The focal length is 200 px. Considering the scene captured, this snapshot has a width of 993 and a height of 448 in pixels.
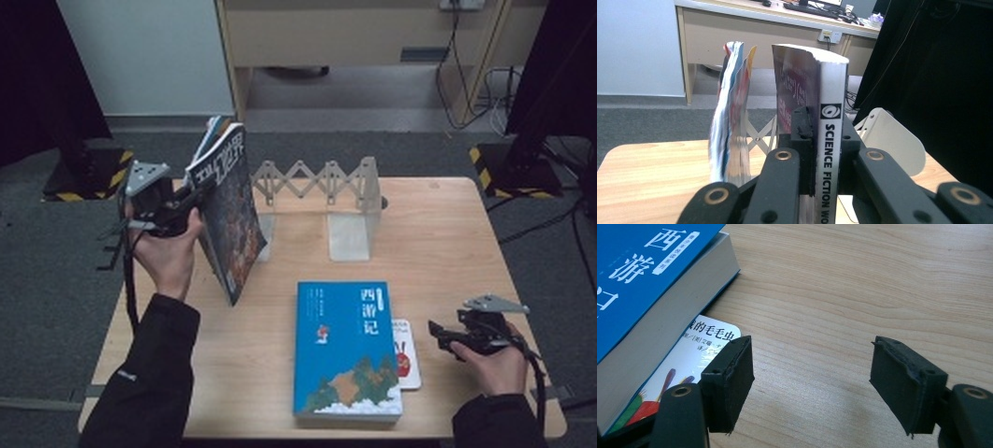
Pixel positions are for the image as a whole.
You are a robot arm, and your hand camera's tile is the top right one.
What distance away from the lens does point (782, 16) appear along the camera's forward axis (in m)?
1.339

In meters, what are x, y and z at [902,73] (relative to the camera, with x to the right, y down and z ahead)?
(0.801, -0.283, 1.487)

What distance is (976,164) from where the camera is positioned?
1141 millimetres

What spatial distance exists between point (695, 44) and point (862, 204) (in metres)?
1.495

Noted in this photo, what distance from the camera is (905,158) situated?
370mm

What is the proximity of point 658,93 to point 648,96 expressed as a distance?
0.069 meters

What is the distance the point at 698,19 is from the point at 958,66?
1.622m

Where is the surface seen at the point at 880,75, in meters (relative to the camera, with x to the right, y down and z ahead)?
(0.636, -0.269, 1.493)

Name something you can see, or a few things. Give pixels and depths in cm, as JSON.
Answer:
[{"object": "dark paperback science-fiction magazine", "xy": [830, 121], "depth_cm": 6.8}]

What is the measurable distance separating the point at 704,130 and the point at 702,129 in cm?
2.2

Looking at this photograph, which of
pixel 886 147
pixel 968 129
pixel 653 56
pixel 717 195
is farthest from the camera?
pixel 653 56

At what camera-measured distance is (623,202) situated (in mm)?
324

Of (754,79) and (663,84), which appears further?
(754,79)

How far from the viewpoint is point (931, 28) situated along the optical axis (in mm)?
1295

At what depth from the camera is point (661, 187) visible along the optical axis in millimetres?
356

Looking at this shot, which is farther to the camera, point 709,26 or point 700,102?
point 700,102

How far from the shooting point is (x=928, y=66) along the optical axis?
55.00 inches

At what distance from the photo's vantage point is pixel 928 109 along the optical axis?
1.415 meters
